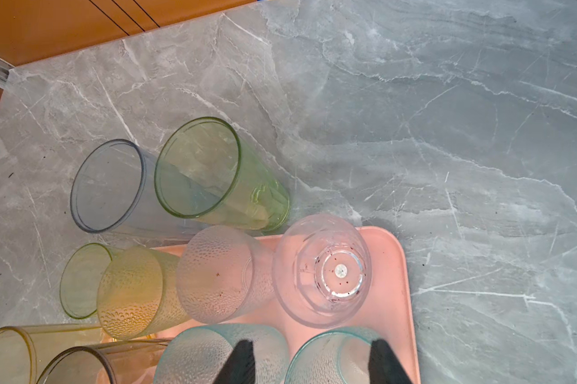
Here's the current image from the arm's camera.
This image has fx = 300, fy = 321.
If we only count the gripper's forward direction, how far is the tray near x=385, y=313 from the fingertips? 15.6 cm.
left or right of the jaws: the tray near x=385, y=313 Right.
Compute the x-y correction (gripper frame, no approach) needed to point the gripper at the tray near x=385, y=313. Right: 6.6 cm, down: 15.5 cm.
